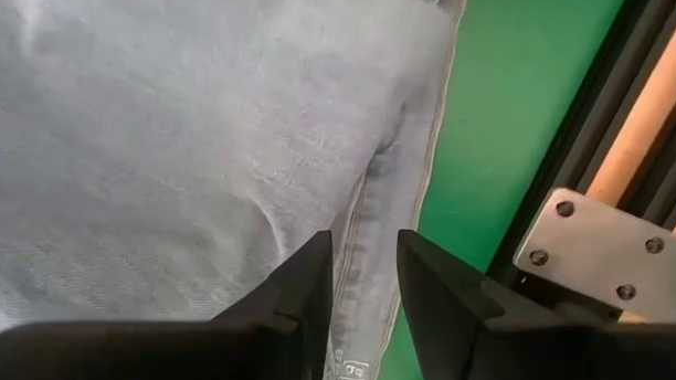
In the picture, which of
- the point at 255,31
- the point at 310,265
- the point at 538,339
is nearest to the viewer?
the point at 538,339

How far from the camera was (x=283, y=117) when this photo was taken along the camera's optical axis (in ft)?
0.68

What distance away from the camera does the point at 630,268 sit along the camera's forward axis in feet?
0.71

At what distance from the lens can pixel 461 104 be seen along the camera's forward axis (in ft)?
0.68

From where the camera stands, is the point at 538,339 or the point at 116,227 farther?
the point at 116,227

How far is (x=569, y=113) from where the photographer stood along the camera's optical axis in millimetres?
209

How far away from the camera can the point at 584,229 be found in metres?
0.21

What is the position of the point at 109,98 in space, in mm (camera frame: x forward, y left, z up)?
(204, 131, 52)

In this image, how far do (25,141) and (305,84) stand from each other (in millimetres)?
170

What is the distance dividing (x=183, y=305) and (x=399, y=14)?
217 millimetres

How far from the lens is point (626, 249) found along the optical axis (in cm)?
21.4

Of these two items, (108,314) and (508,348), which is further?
(108,314)

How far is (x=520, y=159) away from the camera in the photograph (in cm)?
21.5

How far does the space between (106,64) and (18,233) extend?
0.401 ft

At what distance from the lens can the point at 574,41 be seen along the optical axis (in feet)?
0.66

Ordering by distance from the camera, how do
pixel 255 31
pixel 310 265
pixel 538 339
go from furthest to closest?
pixel 255 31, pixel 310 265, pixel 538 339

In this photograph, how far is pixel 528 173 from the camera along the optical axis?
0.22 meters

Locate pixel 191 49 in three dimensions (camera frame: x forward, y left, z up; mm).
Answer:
(197, 81, 78)

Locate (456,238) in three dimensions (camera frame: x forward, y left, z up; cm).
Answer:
(22.7, -7.4, -3.0)

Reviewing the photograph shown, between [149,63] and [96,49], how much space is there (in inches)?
1.18

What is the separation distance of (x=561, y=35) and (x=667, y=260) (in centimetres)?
14.7

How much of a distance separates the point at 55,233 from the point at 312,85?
0.19m

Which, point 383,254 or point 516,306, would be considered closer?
point 516,306
